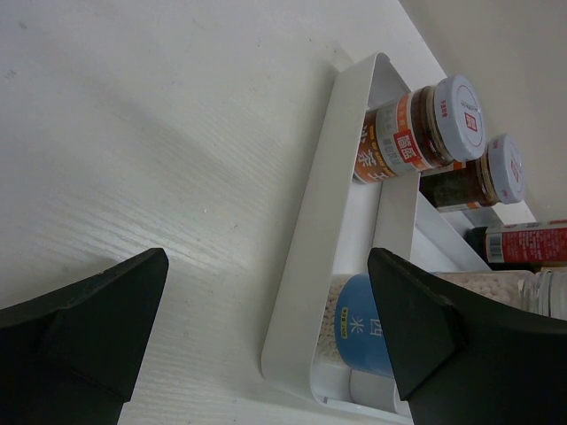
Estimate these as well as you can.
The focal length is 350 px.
If you measured from the camera, would the point at column 297, row 356 or the point at column 298, row 65 be closer?

the point at column 297, row 356

Tell me the distance between the camera and the point at column 13, row 356. I need it in centimeters.

~6.6 centimetres

What's the camera depth reading for the point at column 231, row 366 in centimeters?

~19.9 centimetres

How far is the point at column 231, row 366 located from the point at column 298, row 65 in centimeters?

~22.6 centimetres

Given the point at column 452, row 65 and the point at column 315, row 141, return the one farther from the camera.

the point at column 452, row 65

Could you estimate how far the point at column 81, row 404 is from the camera in centimeters?

~8.8 centimetres

Report the point-to-point distance between the point at column 297, row 356 and the point at column 315, row 141. I need it in centimeters.

~16.5 centimetres

What's the length of the vector from the point at column 13, row 356 to the point at column 452, row 65 in centimeters?

~60.9 centimetres

